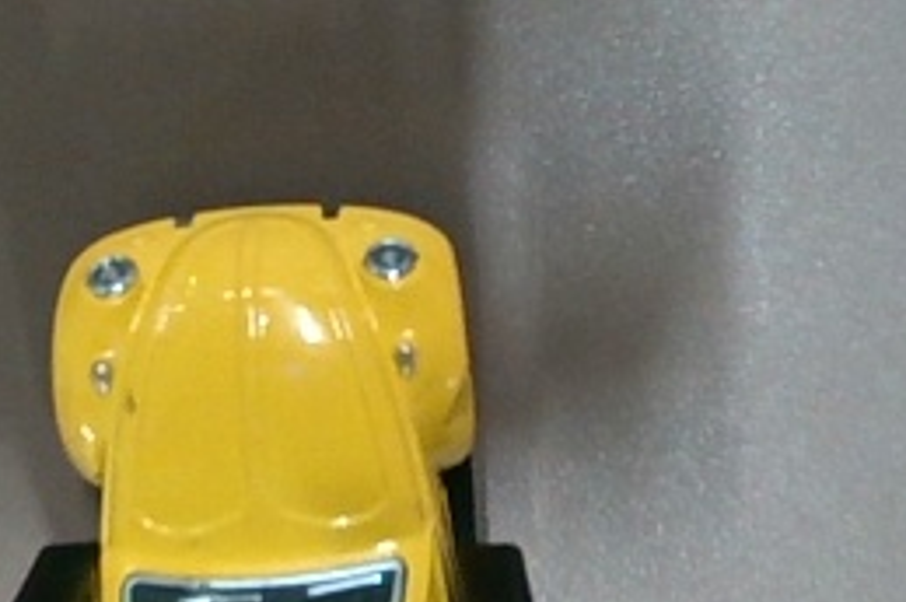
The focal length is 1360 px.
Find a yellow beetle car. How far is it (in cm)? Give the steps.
Pixel: (260, 362)
Opposite edges: (103, 580), (456, 573)
Size in pixels = √((456 - 103)² + (580 - 573)²) = 353 px
True size ≈ 3.5 cm
Distance from the camera = focal length × true size / size in pixels = 1360 × 3.5 / 353 = 13.5 cm
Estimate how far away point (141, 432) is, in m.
0.137
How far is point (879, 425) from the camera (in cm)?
16.4
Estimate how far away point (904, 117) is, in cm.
15.7
